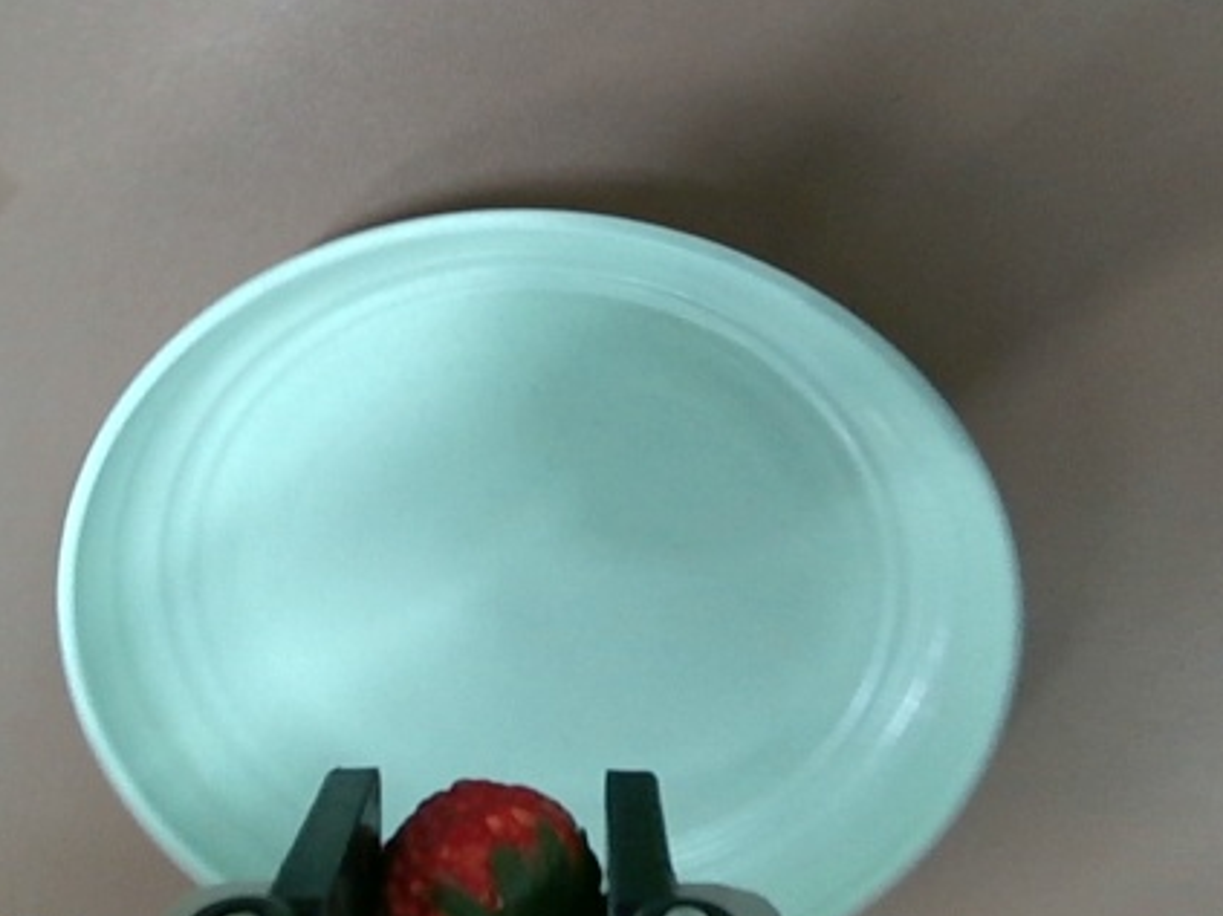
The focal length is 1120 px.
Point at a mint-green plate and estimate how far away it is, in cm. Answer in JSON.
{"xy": [533, 498], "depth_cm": 23.9}
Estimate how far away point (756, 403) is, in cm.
22.6
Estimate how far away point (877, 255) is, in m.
0.221
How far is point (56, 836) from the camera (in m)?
0.291
